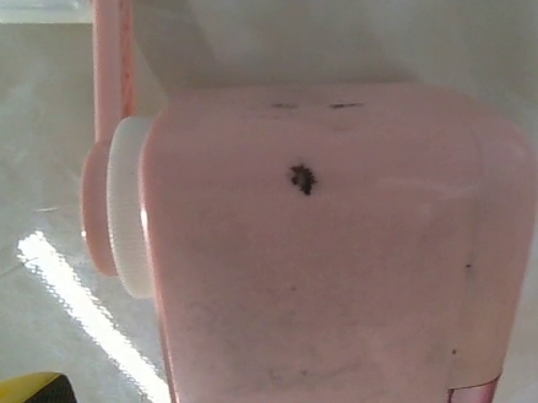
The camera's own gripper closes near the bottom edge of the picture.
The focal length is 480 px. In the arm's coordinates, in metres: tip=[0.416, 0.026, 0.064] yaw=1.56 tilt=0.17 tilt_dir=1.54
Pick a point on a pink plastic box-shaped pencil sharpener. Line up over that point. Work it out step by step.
Pink plastic box-shaped pencil sharpener: pixel (319, 295)
Spot straight below the gripper: (314, 401)
Offset right in the picture ~ 0.000 m
Offset up in the picture ~ 0.029 m
Picture right, in the arm's axes = (cos(yaw), sin(yaw)) = (cos(1.56), sin(1.56)) = (0.011, 1.000)
Picture up, in the arm's axes = (-sin(yaw), cos(yaw)) = (-1.000, 0.011)
Move = offset right * picture right + offset up * picture up = 0.000 * (0.011, 1.000) + 0.029 * (-1.000, 0.011) = (-0.029, 0.000) m
Goal = tip + move = (0.416, 0.026) + (-0.029, 0.000) = (0.387, 0.026) m
Distance to move = sqrt((-0.029)**2 + 0.000**2) = 0.029 m
Lined up already (within 0.02 m)? 0.029 >= 0.02, so no
